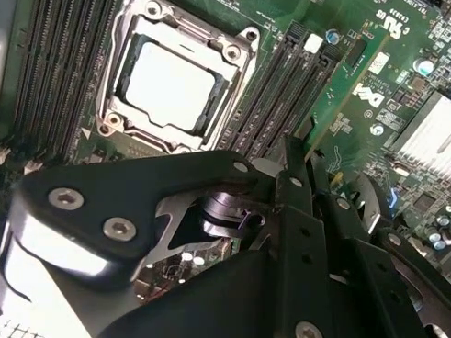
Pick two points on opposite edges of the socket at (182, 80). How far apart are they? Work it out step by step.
True size ~ 7.6 cm
Endpoints: (112, 45), (236, 108)
Size in pixels = sqrt((236 - 112)**2 + (108 - 45)**2) = 139 px
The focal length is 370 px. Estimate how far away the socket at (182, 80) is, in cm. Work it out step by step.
Distance = focal length * true size / size in pixels = 370 * 7.6 / 139 = 20.2 cm
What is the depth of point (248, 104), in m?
0.217
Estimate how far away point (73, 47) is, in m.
0.201
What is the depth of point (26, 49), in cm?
20.2
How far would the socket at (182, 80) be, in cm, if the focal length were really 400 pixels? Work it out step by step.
Distance = focal length * true size / size in pixels = 400 * 7.6 / 139 = 21.9 cm
